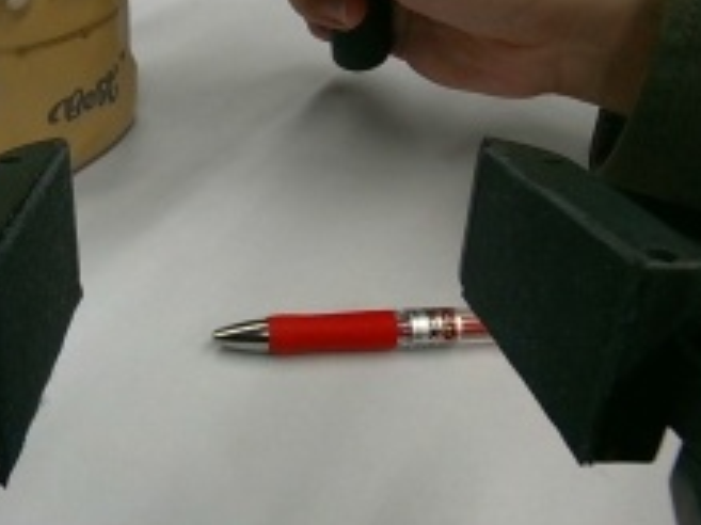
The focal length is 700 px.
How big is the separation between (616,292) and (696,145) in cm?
17.3

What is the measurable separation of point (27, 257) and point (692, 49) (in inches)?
8.02

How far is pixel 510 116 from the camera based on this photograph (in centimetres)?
31.2

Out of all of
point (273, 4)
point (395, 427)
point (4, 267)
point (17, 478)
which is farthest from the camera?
point (273, 4)

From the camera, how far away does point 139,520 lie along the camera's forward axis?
172 mm

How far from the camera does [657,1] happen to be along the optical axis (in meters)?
0.224

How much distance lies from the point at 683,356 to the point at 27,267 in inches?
3.03

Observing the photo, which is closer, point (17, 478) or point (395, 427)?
point (17, 478)

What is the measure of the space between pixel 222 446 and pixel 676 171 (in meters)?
0.168

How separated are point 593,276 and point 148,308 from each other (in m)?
0.159

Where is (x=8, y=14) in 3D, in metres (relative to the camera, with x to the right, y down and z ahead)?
(-0.103, -0.075, 0.191)

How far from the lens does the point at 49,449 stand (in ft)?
0.589

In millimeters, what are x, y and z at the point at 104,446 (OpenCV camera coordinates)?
(-67, 50, 183)

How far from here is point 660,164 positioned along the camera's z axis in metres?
0.242

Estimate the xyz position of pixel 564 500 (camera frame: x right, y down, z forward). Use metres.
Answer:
(0.054, 0.061, 0.195)

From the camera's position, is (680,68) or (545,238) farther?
(680,68)

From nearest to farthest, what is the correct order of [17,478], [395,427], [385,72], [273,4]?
[17,478], [395,427], [385,72], [273,4]

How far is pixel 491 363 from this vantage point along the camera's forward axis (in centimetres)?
22.2

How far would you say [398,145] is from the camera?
0.289 metres

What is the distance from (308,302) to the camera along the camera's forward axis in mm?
228

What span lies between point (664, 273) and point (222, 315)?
0.515 feet

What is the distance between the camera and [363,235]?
251mm

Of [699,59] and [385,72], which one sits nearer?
[699,59]
